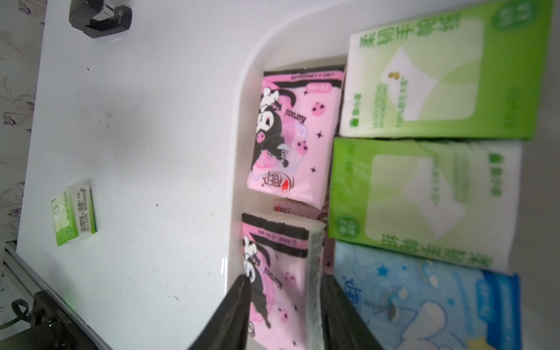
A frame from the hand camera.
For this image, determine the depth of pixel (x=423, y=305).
Approx. 86 mm.
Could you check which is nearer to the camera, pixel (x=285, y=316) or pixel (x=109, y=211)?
Pixel (x=285, y=316).
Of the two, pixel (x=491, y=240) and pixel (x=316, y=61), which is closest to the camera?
Pixel (x=491, y=240).
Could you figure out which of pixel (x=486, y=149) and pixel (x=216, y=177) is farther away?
Pixel (x=216, y=177).
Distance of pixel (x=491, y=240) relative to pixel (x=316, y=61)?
Approx. 111 mm.
